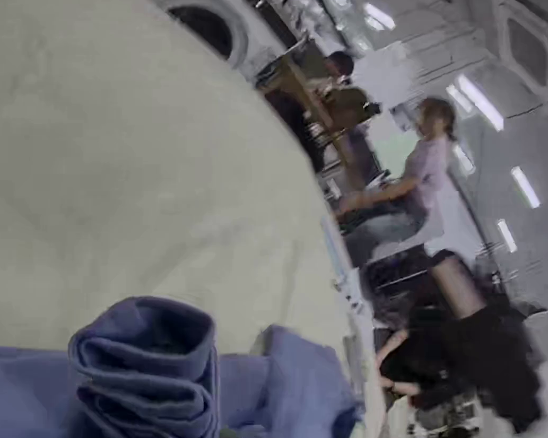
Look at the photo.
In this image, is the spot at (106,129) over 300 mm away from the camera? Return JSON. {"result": false}
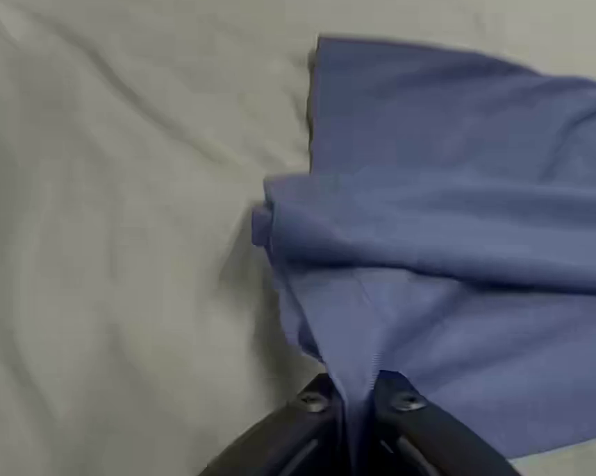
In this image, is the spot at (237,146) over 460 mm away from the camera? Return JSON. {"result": false}
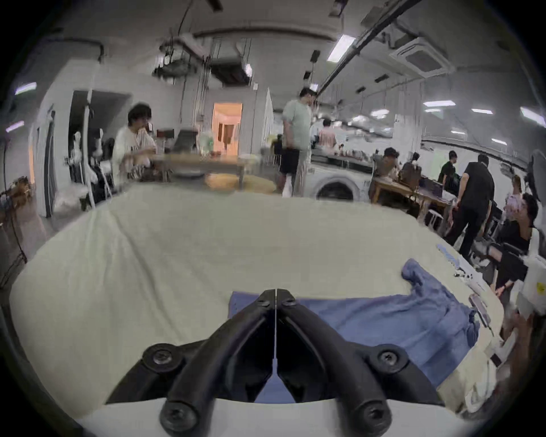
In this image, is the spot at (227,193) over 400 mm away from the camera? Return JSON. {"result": true}
